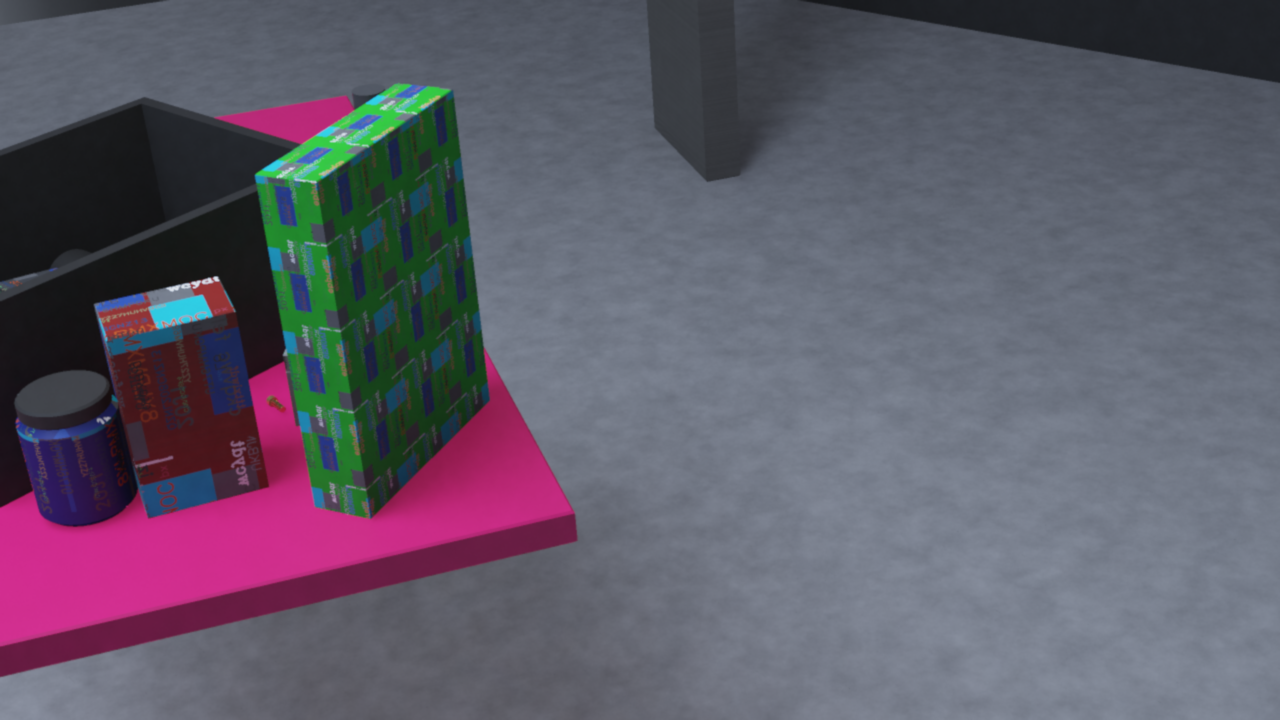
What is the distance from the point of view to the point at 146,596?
4.340ft

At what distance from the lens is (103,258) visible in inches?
57.39

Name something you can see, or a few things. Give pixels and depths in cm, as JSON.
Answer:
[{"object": "jar", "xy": [75, 448], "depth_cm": 137.5}]

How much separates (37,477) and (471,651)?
1363 millimetres

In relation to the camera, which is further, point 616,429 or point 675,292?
point 675,292

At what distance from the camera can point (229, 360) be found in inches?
54.55

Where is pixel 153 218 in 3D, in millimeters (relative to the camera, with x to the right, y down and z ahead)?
(-504, -146, 1833)

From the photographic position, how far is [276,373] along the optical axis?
5.317ft

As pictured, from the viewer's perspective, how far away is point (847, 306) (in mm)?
3619

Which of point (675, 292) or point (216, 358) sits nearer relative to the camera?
point (216, 358)

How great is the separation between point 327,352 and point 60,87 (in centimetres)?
416.7

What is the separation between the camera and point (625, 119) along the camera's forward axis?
463.7cm

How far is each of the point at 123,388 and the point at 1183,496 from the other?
205.3 centimetres

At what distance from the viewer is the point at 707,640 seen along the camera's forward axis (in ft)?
8.790

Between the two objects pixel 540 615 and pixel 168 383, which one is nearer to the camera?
pixel 168 383

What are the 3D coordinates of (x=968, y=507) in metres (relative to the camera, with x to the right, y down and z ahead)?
(0.547, 0.246, 2.949)

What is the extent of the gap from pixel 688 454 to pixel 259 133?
1.579 m

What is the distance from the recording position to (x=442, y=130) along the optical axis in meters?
1.407
